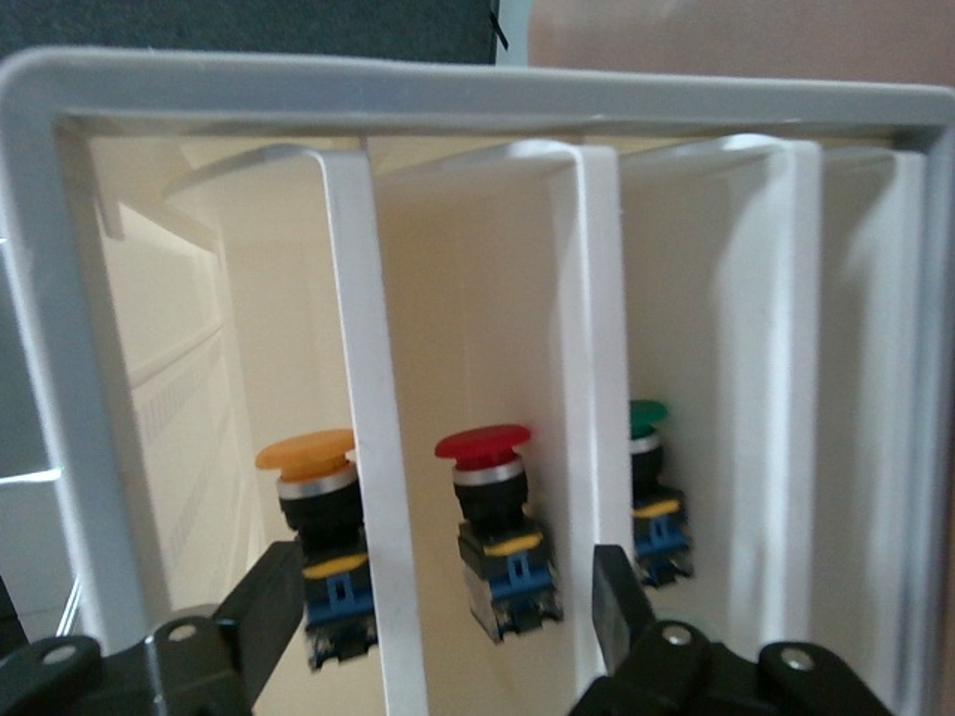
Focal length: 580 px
Gust hitting the orange-yellow button at pixel (306, 455) on its outward-facing side: would it move left or right in the photo?
right
Scanning the photo from the right edge inward, does the red button at pixel (481, 443) show up later than the orange-yellow button at pixel (306, 455)?
no
